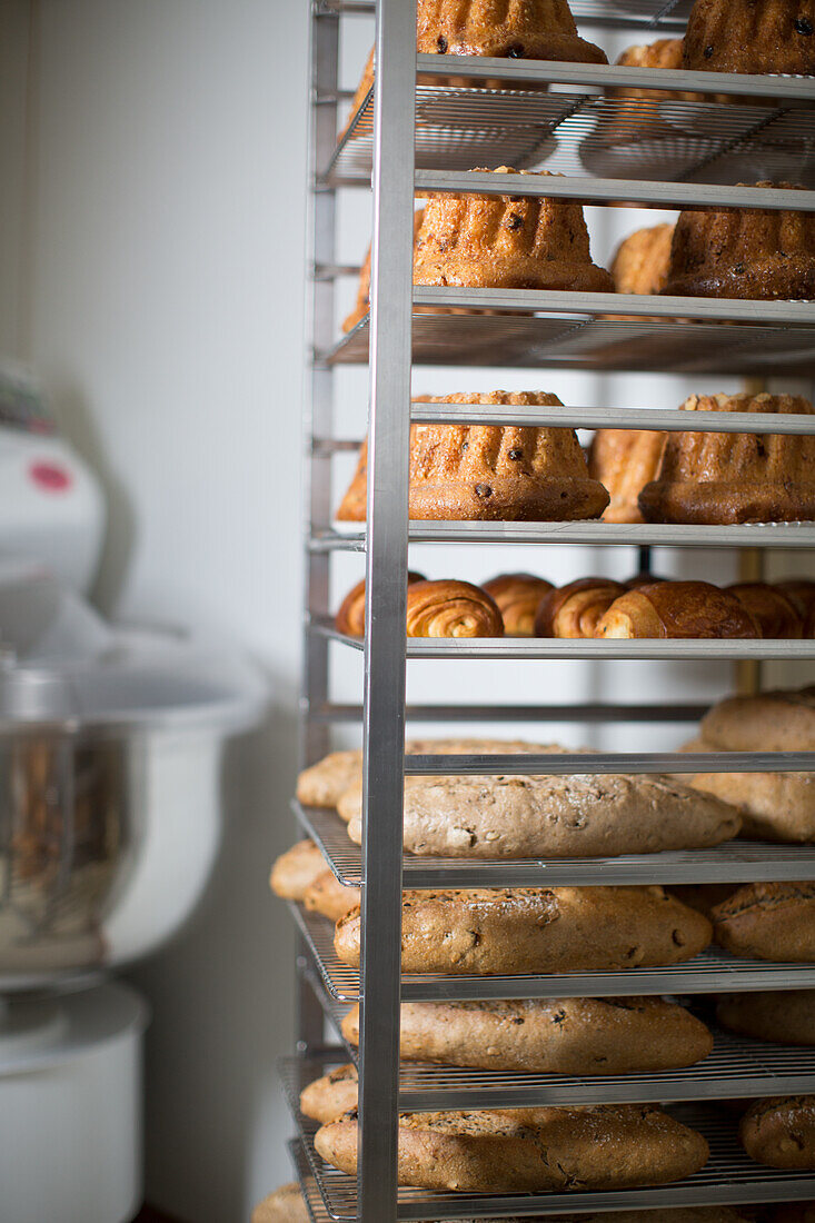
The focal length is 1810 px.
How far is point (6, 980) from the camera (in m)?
1.60
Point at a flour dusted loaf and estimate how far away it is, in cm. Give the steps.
Location: (554, 815)
Edge pixels: (344, 815), (737, 818)
Span in the image = √((737 - 344)² + (818 - 815)²) = 393 px
Actual span ≈ 26.4 cm
Distance = focal length · actual span / span in the image = 1810 · 26.4 / 393 = 121.6 cm
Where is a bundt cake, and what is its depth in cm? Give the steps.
Location: (490, 469)
Edge pixels: (356, 473), (586, 467)
Span in the image = √((586 - 356)² + (473 - 467)²) = 230 px
Actual span ≈ 15.1 cm
Distance = focal length · actual span / span in the image = 1810 · 15.1 / 230 = 118.8 cm
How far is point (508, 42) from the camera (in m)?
1.15
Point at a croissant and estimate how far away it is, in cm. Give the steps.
Location: (677, 613)
Edge pixels: (604, 615), (749, 613)
Span in the image = √((749 - 604)² + (615 - 613)²) = 145 px
Actual span ≈ 9.8 cm
Distance = focal length · actual span / span in the image = 1810 · 9.8 / 145 = 122.3 cm
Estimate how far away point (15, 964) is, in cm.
159.9
